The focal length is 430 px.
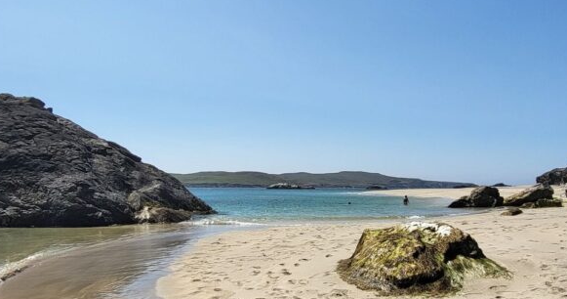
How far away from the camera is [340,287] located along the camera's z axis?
861 centimetres

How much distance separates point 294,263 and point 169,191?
26.0 metres

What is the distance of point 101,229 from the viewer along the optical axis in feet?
85.4

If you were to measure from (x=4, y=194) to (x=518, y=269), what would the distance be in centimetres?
2926

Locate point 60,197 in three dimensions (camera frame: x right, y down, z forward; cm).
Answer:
(-1475, 320, 2813)

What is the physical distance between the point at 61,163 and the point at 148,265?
2128 cm

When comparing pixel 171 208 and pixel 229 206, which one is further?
pixel 229 206

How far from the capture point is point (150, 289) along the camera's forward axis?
9.80 meters

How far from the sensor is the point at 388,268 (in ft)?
28.0

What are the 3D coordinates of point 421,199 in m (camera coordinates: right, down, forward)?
(22.25, 8.18, 70.04)

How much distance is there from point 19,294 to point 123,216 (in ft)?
67.3

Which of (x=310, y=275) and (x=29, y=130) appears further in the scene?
(x=29, y=130)

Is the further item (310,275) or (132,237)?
(132,237)

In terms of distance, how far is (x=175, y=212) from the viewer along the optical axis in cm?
3086

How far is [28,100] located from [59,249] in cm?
2465

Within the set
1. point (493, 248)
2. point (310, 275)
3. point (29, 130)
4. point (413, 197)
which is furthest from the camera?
point (413, 197)

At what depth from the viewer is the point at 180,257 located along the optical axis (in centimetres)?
1444

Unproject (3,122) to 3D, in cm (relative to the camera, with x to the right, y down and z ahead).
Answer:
(-2104, -200, 3213)

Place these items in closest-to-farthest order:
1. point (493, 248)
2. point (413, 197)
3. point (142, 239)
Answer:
point (493, 248)
point (142, 239)
point (413, 197)

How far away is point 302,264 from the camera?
11.3 meters

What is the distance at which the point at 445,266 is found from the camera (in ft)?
27.9

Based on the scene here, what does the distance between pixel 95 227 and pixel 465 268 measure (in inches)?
976

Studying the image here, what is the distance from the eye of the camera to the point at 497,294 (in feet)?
24.9
